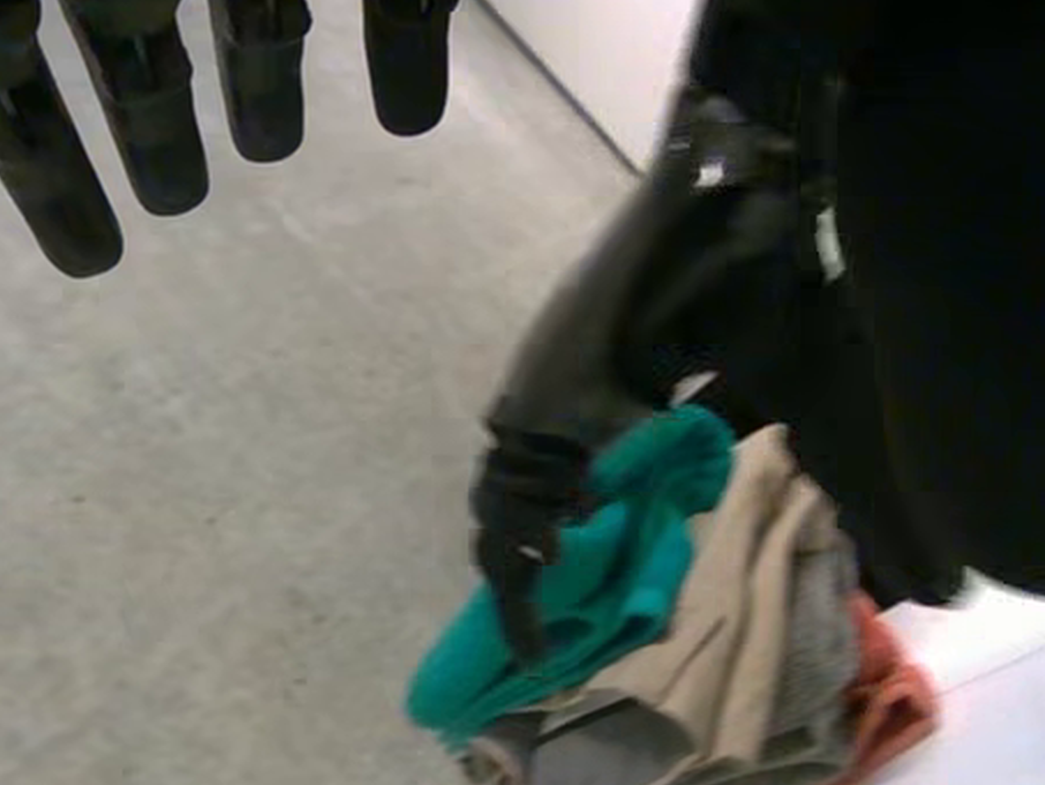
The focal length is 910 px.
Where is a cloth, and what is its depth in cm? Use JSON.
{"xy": [607, 592], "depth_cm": 42.8}
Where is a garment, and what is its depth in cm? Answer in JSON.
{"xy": [720, 714], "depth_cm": 40.0}
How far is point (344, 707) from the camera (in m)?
0.863
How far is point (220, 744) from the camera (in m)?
0.757
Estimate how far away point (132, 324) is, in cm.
98.3
